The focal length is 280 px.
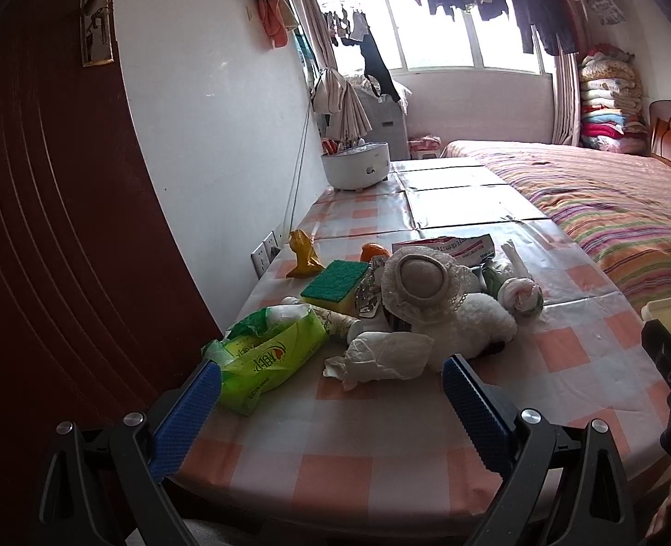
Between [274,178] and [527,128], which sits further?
[527,128]

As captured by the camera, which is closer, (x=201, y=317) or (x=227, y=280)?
(x=201, y=317)

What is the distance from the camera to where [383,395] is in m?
0.228

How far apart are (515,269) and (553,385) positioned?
123 mm

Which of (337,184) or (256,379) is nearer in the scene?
(256,379)

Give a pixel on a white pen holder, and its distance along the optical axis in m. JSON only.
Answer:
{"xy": [355, 165], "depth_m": 0.734}

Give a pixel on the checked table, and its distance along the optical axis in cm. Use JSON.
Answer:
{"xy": [355, 426], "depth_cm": 20.7}

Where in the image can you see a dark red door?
(33, 243)

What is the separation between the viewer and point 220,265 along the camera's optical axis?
0.676 meters

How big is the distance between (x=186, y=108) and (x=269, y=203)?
472 millimetres

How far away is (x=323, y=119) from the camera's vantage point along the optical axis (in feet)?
5.756

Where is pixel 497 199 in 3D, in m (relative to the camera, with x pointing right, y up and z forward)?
(0.378, 0.174, 0.569)

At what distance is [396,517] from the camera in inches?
5.23

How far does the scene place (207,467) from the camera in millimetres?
184

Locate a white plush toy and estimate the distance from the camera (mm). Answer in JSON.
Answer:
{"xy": [451, 307], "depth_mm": 232}

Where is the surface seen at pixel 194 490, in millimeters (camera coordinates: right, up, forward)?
(-125, -193, 172)

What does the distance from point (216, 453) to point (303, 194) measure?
3.984ft

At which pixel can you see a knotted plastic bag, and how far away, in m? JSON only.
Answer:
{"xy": [520, 295], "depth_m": 0.226}

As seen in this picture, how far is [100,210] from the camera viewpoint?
0.735ft

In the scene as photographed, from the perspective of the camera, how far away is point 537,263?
1.105ft

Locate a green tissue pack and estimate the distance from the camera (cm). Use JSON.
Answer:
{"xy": [269, 353], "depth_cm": 23.9}

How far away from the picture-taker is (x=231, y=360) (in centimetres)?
24.5

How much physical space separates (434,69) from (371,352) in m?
2.808
